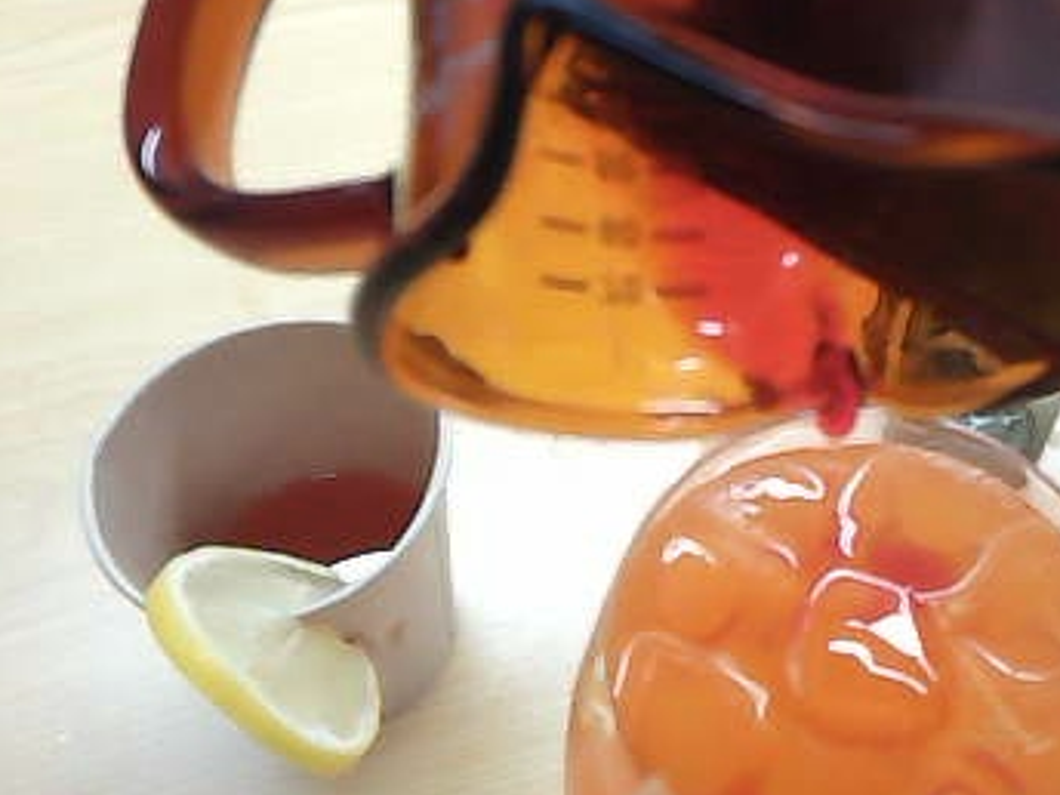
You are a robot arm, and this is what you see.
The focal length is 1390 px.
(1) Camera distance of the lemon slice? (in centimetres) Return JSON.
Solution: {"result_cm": 27.0}
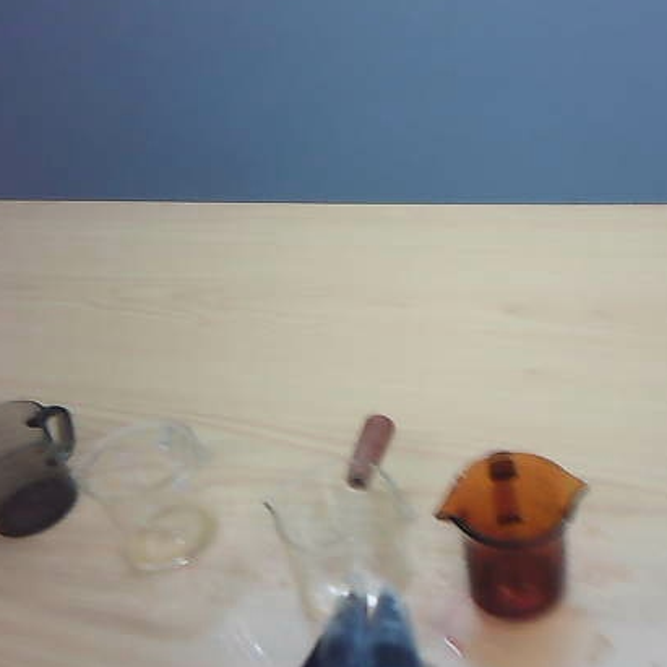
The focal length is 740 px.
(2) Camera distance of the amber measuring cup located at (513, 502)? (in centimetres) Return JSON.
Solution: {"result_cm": 36.7}
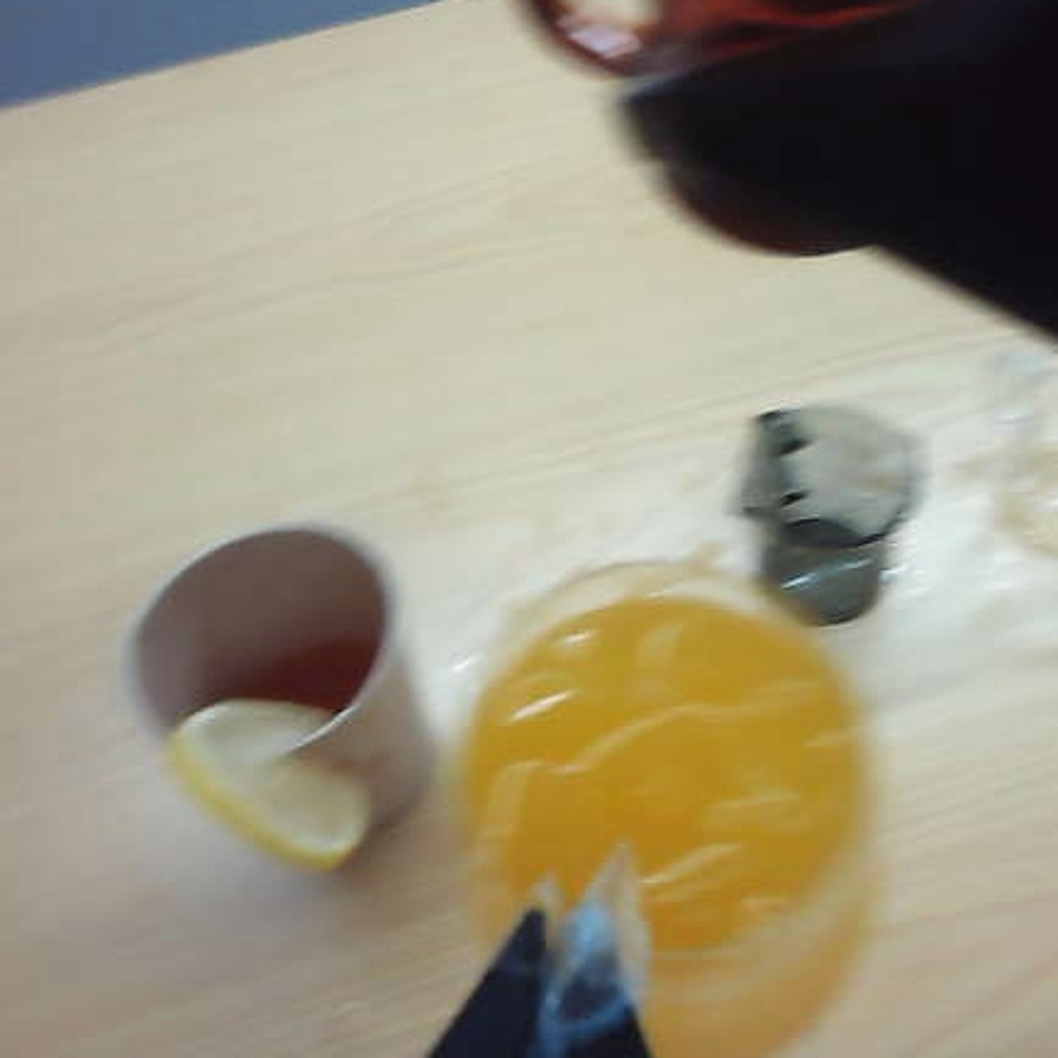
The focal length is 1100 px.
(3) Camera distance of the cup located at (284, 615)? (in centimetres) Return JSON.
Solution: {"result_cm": 35.0}
